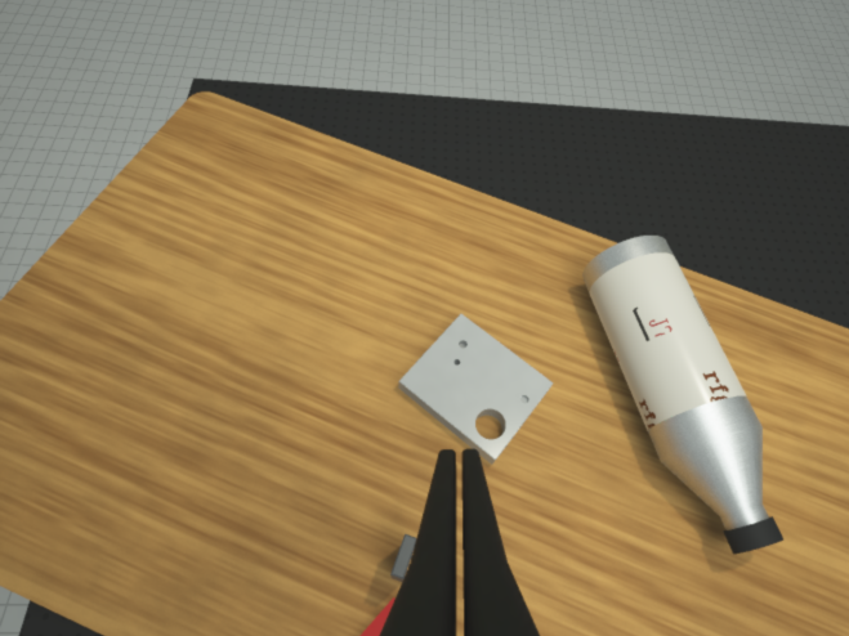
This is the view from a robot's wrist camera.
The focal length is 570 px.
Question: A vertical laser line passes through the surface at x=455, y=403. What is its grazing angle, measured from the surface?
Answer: Approx. 90°

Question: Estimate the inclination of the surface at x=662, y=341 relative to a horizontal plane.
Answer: Approx. 31°

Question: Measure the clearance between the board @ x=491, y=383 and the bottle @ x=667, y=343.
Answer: Approx. 4.8 centimeters

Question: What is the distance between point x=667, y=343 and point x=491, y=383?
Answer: Approx. 11.8 centimeters

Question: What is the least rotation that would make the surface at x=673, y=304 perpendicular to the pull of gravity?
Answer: Approx. 1°

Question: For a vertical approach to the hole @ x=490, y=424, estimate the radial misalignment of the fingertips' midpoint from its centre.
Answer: Approx. 9.2 centimeters

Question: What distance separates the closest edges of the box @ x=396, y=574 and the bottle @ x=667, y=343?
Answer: Approx. 16.2 centimeters

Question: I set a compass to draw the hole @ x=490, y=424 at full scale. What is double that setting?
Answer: Approx. 2.1 centimeters

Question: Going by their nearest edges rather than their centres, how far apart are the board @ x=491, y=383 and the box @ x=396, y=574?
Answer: Approx. 7.0 centimeters

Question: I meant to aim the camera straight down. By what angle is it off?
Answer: Approx. 26°

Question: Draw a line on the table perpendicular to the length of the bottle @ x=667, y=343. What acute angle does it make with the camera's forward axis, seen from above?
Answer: Approx. 76°

